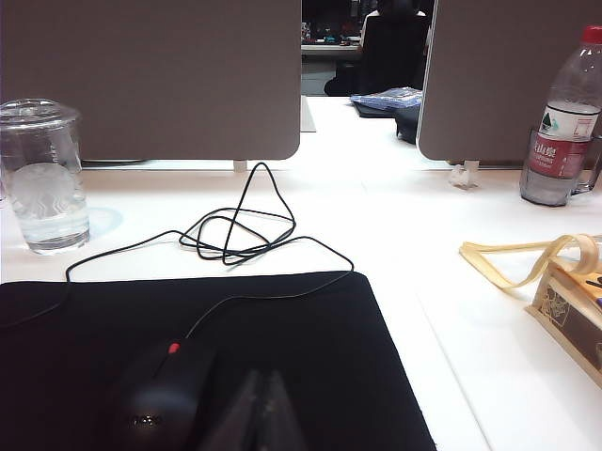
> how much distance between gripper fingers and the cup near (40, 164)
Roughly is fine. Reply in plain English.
The gap between the jaw tips and the cup near (40, 164) is about 17 inches.
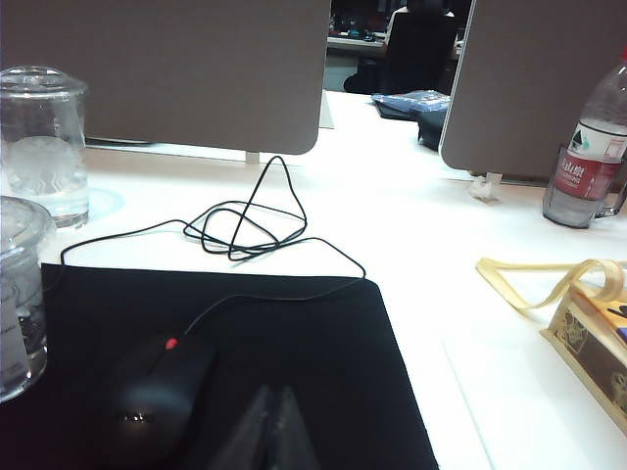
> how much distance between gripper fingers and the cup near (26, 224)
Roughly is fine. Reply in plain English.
The gap between the jaw tips and the cup near (26, 224) is about 9 inches.
